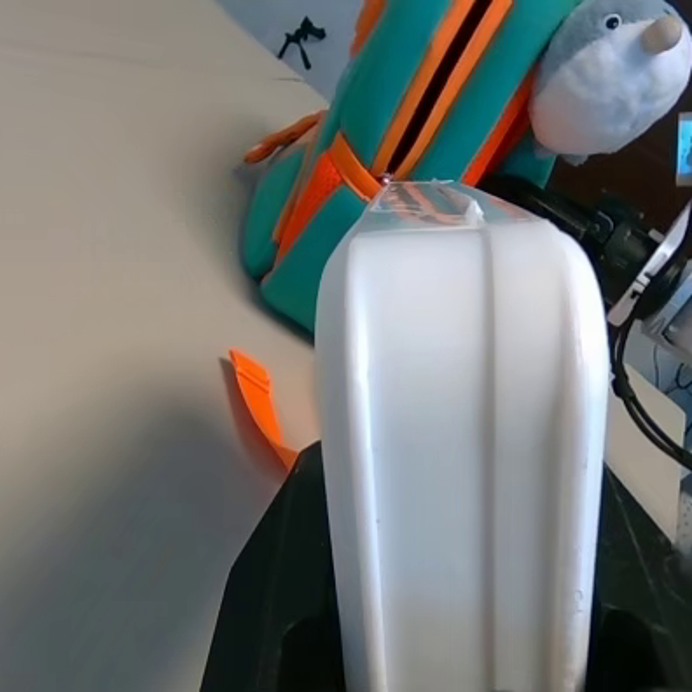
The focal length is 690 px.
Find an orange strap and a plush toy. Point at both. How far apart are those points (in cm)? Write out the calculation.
Orange strap: pixel (254, 380), depth ≈ 34.8 cm
Plush toy: pixel (619, 62), depth ≈ 32.0 cm
Difference across the image ≈ 22.9 cm
Depth difference = 34.8 - 32.0 = 2.8 cm
Straight-line distance = √(difference across the image² + depth difference²) = √(22.9² + 2.8²) = 23.1 cm
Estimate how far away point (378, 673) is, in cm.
7.5
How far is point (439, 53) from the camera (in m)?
0.335
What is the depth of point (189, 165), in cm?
48.1
